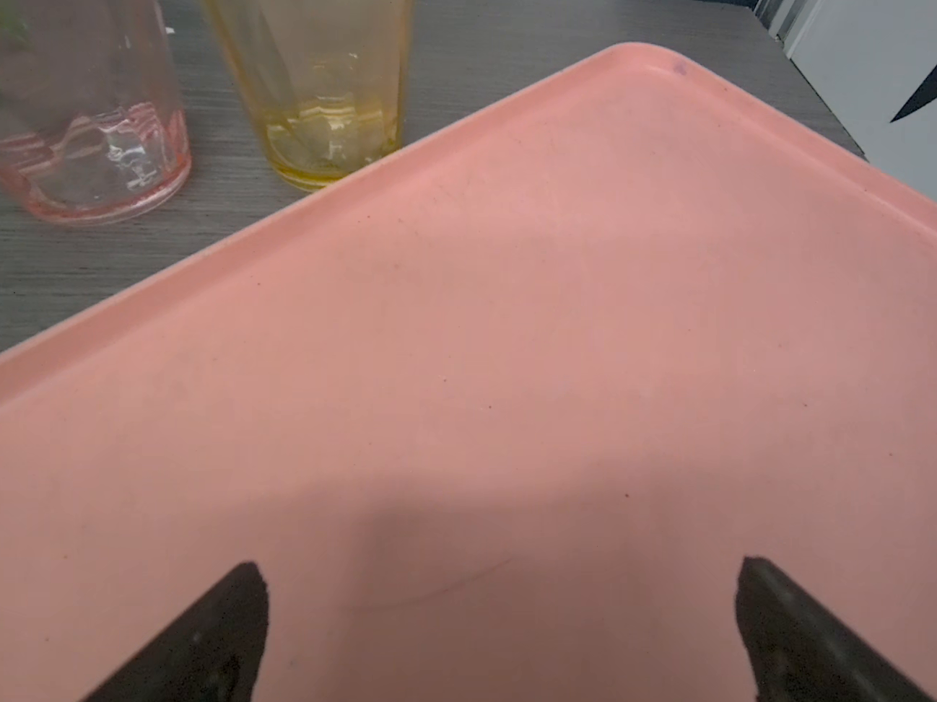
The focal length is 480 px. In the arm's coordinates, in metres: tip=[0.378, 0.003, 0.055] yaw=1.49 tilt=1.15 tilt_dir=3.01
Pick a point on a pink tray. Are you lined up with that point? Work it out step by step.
Pink tray: pixel (619, 346)
Spot straight below the gripper: (484, 617)
Gap right in the picture ≈ 0.049 m
Gap up in the picture ≈ 0.082 m
Picture right, in the arm's axes = (cos(yaw), sin(yaw)) = (cos(1.49), sin(1.49)) = (0.081, 0.997)
Picture up, in the arm's axes = (-sin(yaw), cos(yaw)) = (-0.997, 0.081)
Move = gap right · picture right + gap up · picture up = 0.049 · (0.081, 0.997) + 0.082 · (-0.997, 0.081) = (-0.078, 0.055) m
Goal = tip + move = (0.378, 0.003) + (-0.078, 0.055) = (0.300, 0.058) m
Length of the move = √((-0.078)² + 0.055²) = 0.095 m
Lined up (within 0.02 m)? 0.095 ≥ 0.02, so no
